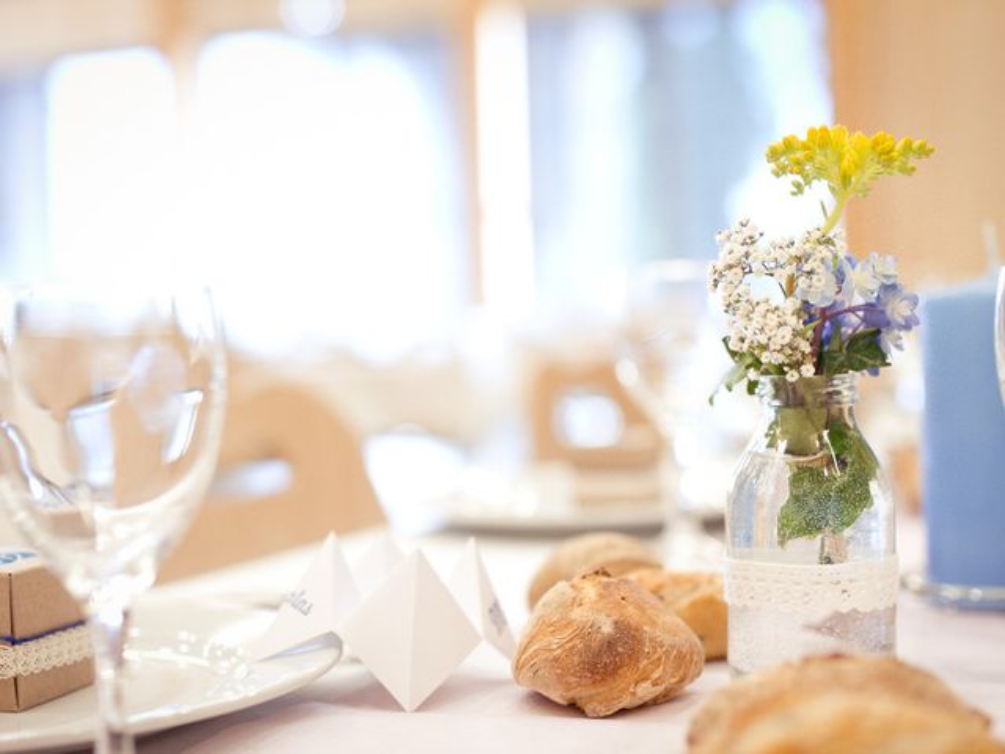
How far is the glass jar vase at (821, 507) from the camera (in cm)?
64.3
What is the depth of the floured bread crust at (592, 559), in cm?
84.0
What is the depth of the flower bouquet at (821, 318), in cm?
64.1
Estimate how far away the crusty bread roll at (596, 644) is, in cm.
62.7
